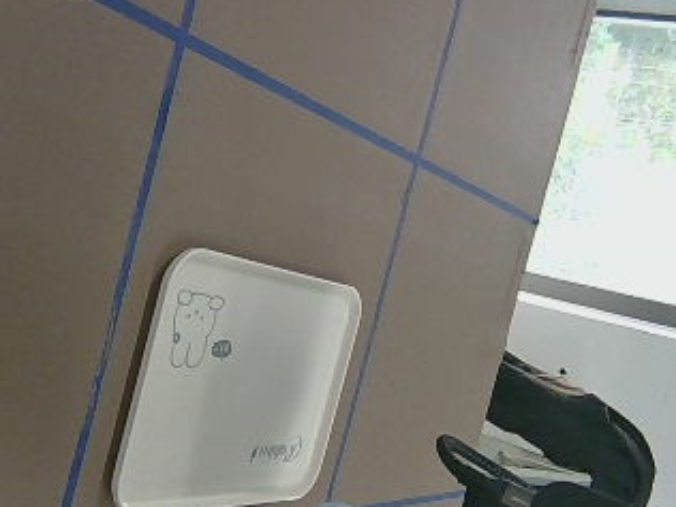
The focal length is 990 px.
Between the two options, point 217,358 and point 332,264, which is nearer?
point 217,358

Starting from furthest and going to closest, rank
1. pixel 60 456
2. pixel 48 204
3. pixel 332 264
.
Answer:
pixel 332 264 → pixel 60 456 → pixel 48 204

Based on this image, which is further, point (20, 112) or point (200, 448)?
point (200, 448)

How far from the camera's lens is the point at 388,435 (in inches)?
45.52

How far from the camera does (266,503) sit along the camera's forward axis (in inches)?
37.60

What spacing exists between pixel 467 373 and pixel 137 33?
0.77 m

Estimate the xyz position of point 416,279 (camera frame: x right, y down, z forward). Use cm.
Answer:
(8.9, 3.0, 113.3)

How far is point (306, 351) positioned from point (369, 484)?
10.27 inches

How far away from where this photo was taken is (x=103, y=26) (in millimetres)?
665

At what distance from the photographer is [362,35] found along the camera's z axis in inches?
36.74

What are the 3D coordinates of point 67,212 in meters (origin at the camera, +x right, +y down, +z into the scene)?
(-0.182, -0.027, 0.669)

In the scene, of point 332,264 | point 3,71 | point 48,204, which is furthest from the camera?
point 332,264

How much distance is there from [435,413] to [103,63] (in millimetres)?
727

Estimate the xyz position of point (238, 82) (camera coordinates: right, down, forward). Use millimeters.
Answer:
(-79, -134, 795)

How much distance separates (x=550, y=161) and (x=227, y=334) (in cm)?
70.8

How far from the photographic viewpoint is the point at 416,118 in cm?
105.3

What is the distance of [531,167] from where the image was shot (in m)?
1.35

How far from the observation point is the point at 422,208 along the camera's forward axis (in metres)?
1.10

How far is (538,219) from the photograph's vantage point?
1.41 metres

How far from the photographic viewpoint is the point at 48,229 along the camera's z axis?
65.7 centimetres

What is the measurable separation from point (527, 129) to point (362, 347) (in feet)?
1.37

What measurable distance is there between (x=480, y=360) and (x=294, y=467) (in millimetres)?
440

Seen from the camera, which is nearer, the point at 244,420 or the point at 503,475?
the point at 503,475
